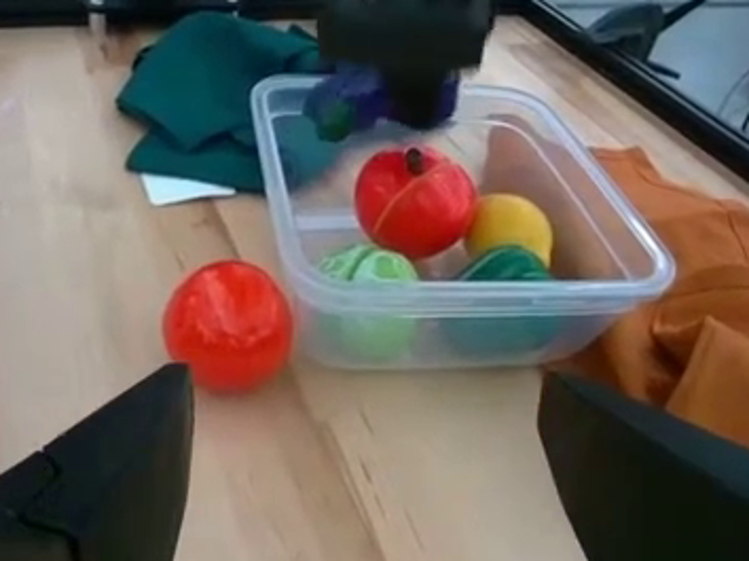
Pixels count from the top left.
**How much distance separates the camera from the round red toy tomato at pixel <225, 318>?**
That's 27.5 centimetres.

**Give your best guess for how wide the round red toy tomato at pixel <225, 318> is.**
That'd be about 5.1 centimetres.

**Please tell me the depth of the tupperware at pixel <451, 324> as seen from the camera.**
About 28.7 centimetres.

